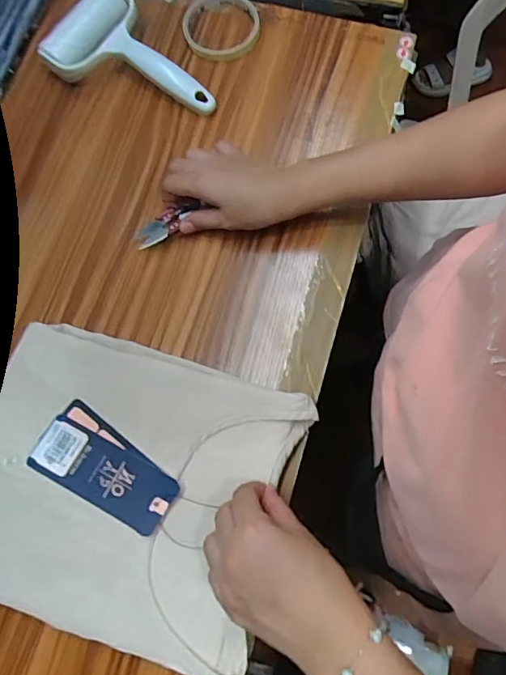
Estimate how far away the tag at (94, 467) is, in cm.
37.7
